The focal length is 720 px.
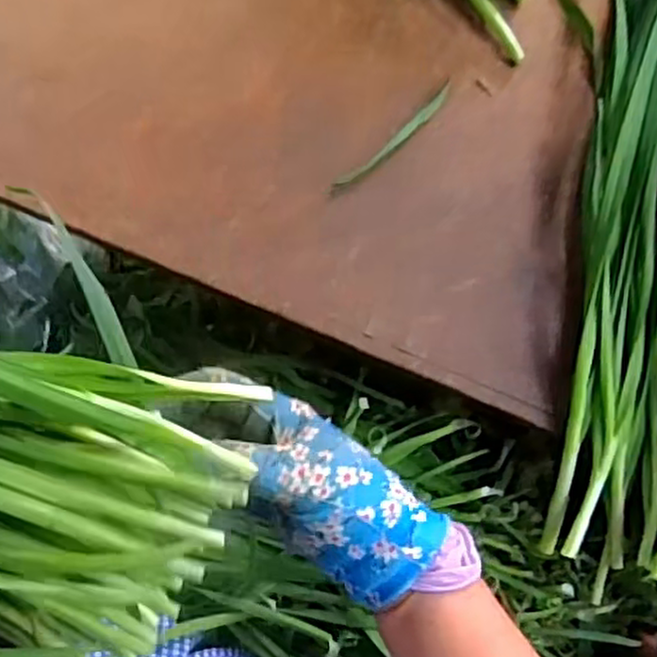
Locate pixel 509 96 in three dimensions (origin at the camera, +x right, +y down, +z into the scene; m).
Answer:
(0.112, -0.137, 0.502)

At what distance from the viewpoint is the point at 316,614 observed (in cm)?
45.7

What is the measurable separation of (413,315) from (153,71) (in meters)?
0.225

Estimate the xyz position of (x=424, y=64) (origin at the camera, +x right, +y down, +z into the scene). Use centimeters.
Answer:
(5.9, -15.6, 50.1)

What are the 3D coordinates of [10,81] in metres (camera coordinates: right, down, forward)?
(-0.199, -0.146, 0.483)

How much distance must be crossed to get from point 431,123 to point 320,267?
0.114 metres

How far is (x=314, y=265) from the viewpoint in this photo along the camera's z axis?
1.528 feet

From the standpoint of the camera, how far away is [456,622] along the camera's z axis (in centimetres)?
30.1

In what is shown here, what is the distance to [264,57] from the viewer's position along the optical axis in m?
0.498

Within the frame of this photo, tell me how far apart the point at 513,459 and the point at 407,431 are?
7.9cm

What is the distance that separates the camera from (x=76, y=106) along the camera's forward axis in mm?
483

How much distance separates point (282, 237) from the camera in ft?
1.542

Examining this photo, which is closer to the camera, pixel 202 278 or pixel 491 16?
pixel 202 278

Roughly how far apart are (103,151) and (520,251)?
26.7 centimetres

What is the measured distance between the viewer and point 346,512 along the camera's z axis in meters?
0.299

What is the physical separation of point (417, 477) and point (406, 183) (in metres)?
0.187

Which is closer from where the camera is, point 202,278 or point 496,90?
point 202,278

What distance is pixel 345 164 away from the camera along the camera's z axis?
1.585 feet

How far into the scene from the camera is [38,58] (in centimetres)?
49.0

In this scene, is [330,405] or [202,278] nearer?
[202,278]

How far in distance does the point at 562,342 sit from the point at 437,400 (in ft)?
0.282
